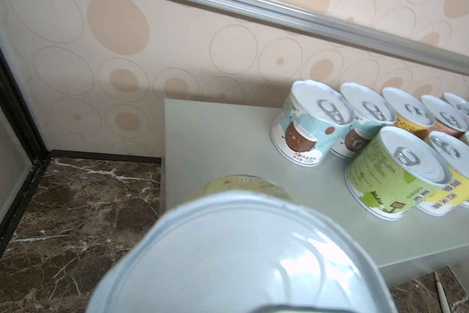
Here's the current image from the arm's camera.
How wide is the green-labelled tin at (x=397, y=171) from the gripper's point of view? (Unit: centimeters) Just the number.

9.4

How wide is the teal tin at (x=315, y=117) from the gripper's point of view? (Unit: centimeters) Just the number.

6.6

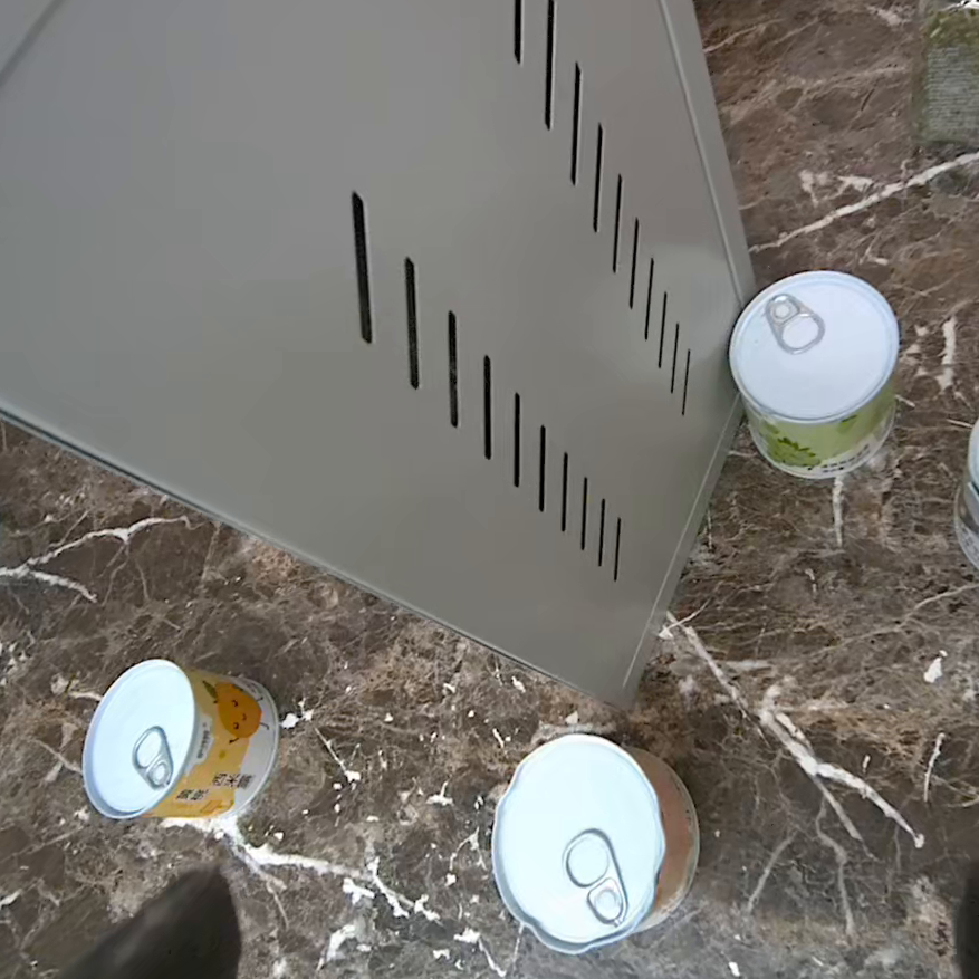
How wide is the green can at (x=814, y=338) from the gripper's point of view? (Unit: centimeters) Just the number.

7.0

